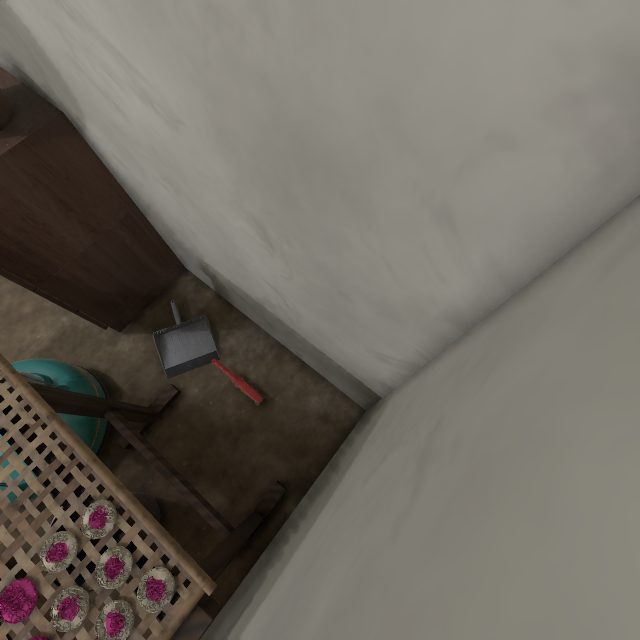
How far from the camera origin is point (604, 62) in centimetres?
15.9

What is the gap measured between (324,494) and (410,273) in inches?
18.94

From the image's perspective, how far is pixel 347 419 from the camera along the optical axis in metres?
1.421

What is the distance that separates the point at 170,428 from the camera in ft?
4.650

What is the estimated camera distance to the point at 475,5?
0.174 meters

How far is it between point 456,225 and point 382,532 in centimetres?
24.7

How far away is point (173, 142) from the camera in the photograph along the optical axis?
0.568 m

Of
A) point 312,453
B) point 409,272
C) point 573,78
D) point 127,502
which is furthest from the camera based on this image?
point 312,453

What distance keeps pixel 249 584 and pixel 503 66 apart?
3.485ft

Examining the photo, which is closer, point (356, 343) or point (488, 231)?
point (488, 231)

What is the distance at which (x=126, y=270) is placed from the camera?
1.377 meters

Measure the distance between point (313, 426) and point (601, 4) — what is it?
55.29 inches

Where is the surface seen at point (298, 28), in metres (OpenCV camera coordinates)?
(-0.016, -0.218, 0.250)

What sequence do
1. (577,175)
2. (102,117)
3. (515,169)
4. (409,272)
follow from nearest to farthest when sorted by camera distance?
1. (577,175)
2. (515,169)
3. (409,272)
4. (102,117)

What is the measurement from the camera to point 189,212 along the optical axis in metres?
0.843

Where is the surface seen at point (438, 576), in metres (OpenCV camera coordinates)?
(0.041, 0.089, 0.116)

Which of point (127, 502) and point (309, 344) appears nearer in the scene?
point (127, 502)

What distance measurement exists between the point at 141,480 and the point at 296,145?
147.0 centimetres

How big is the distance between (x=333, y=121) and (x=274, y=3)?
0.089 m

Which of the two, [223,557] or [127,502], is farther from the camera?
[223,557]

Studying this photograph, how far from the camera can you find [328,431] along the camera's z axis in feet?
4.609

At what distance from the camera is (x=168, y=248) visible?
149.4 centimetres

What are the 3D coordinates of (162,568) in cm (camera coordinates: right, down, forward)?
(-27.5, 43.4, 58.4)
